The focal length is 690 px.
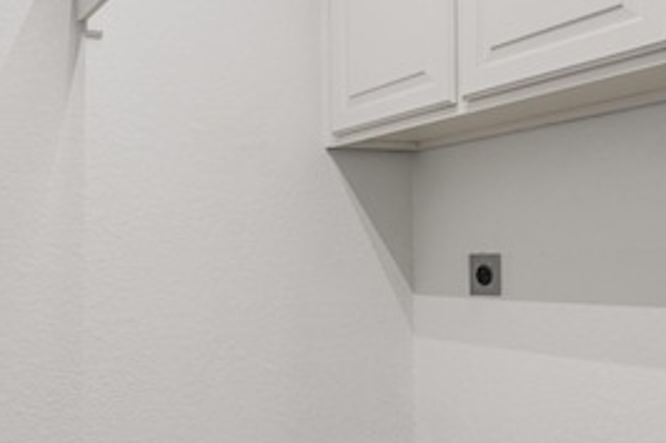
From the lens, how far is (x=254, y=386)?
1693 millimetres

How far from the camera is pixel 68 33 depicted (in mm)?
1479

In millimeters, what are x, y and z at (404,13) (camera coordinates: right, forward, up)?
(148, 1605, 460)

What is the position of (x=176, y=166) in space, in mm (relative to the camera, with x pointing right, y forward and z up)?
(-374, 1604, 127)

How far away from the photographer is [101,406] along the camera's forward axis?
4.85 ft

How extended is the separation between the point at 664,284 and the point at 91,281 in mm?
1175

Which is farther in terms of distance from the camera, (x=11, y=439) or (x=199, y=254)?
(x=199, y=254)

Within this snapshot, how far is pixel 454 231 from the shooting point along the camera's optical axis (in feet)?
6.11

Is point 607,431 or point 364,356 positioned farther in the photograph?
point 364,356

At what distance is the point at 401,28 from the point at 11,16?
0.85m

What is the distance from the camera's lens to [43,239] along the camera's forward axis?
1.43 meters

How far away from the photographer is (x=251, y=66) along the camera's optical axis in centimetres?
173

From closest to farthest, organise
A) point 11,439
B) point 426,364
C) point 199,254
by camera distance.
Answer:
point 11,439
point 199,254
point 426,364

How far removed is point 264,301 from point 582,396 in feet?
2.45

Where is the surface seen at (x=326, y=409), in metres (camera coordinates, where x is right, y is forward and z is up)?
(-0.02, 1.81, -0.49)

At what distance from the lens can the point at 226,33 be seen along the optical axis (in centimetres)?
169

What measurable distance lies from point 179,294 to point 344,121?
1.95ft

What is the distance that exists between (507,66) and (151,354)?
969mm

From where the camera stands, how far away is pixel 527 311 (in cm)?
168

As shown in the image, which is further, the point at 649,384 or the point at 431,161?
the point at 431,161

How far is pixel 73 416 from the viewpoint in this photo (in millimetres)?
1445

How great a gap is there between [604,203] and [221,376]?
0.94m

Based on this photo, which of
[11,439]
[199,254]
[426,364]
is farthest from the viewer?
[426,364]
